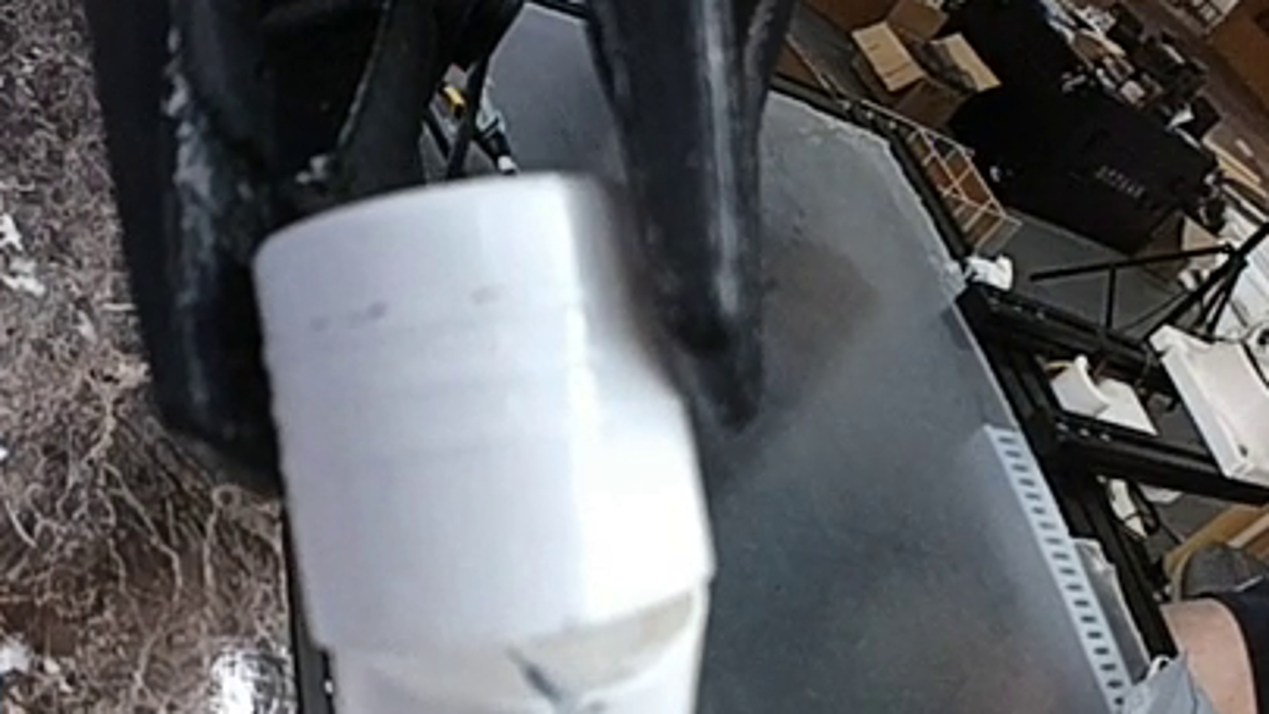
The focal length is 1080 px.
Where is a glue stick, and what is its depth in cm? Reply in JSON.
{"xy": [480, 411], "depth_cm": 5.2}
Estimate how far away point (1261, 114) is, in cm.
424.2
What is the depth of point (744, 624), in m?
0.436
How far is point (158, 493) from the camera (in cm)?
35.4
